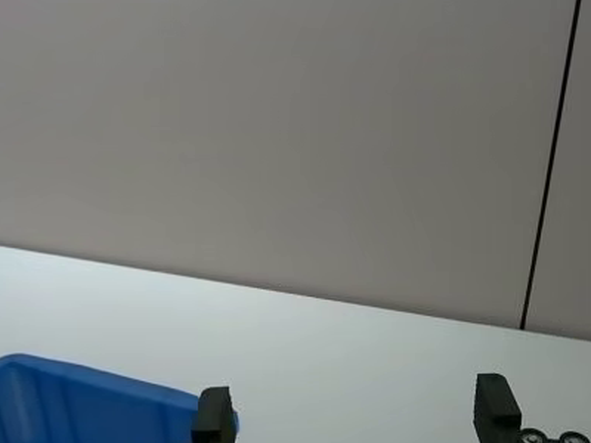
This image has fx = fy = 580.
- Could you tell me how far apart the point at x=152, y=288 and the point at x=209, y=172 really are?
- ~14.1 centimeters
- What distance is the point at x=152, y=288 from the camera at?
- The depth is 64.0 centimeters.
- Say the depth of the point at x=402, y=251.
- That's 58.1 centimeters.
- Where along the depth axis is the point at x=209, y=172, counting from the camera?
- Looks like 62.3 centimeters.
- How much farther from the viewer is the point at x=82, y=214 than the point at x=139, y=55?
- Roughly 10.1 centimeters.
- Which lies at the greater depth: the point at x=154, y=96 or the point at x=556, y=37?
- Probably the point at x=154, y=96.
